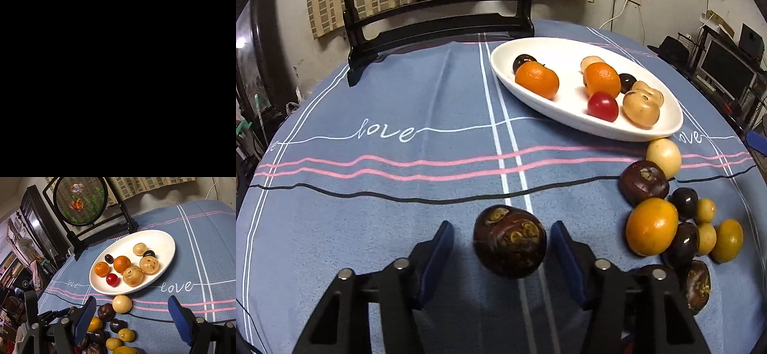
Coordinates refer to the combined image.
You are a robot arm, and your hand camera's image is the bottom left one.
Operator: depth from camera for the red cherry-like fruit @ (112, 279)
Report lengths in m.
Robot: 0.267
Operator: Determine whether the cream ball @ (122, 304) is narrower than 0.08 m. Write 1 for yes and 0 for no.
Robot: 1
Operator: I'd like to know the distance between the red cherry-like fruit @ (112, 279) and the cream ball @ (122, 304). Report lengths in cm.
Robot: 7.7
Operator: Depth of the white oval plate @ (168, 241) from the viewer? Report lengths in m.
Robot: 0.288
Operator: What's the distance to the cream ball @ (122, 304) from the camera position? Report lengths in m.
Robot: 0.208
